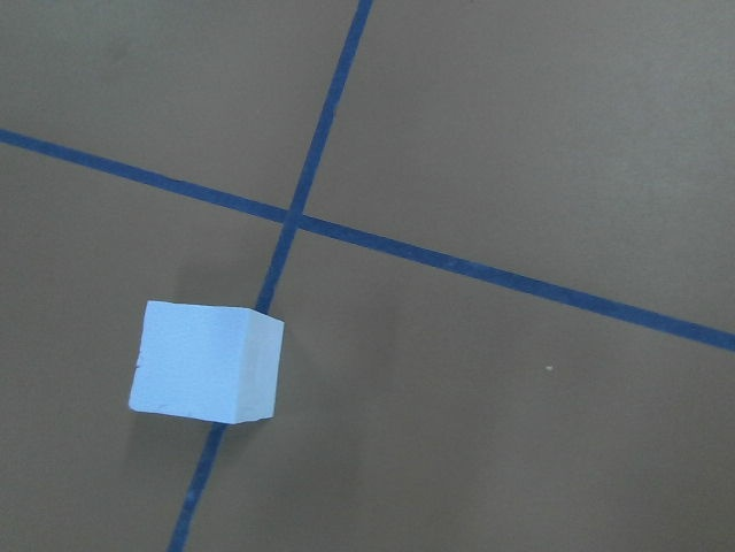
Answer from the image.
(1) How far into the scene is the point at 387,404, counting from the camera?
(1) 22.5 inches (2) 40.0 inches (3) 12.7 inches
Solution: (3) 12.7 inches
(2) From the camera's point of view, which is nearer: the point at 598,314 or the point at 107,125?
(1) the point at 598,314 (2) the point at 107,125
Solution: (1) the point at 598,314
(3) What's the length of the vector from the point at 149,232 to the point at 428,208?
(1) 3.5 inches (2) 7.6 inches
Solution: (2) 7.6 inches
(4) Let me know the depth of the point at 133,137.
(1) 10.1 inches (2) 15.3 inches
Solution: (2) 15.3 inches
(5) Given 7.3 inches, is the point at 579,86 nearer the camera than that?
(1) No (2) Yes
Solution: (1) No
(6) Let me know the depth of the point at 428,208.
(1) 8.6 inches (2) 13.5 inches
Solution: (2) 13.5 inches
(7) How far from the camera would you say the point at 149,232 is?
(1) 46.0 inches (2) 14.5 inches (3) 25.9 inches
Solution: (2) 14.5 inches
